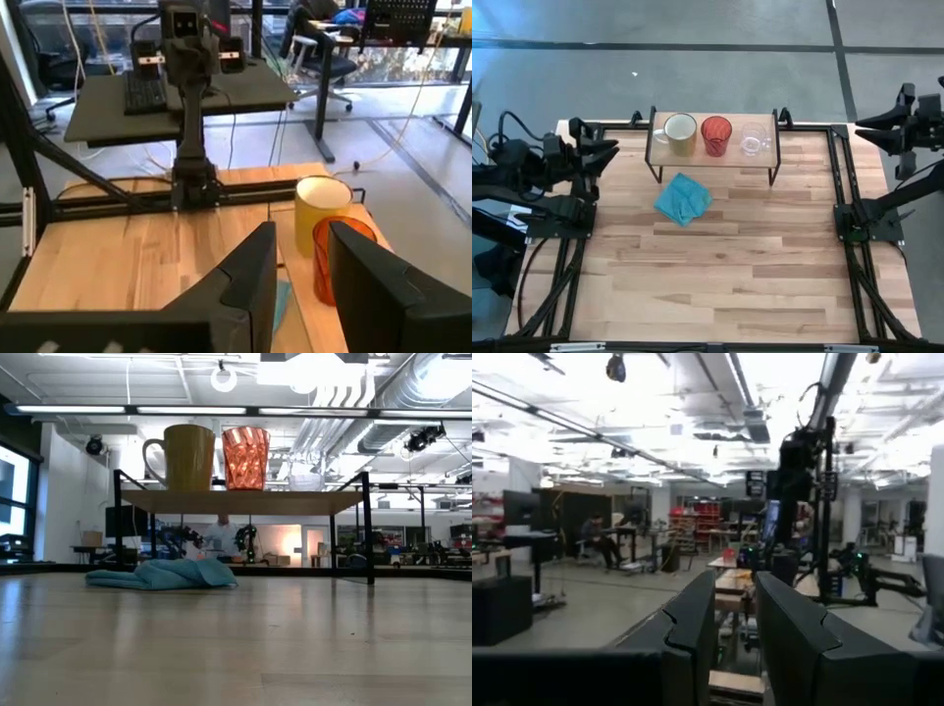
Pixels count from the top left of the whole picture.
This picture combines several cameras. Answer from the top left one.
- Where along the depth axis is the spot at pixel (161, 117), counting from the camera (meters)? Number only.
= 1.276
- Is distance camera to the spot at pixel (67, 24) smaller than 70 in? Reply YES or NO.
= NO
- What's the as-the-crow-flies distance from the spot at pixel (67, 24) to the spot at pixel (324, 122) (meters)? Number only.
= 2.353
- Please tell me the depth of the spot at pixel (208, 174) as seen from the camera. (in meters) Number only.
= 0.932
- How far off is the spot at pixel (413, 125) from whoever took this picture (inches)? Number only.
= 128.2
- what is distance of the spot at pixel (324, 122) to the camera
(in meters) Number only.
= 3.335
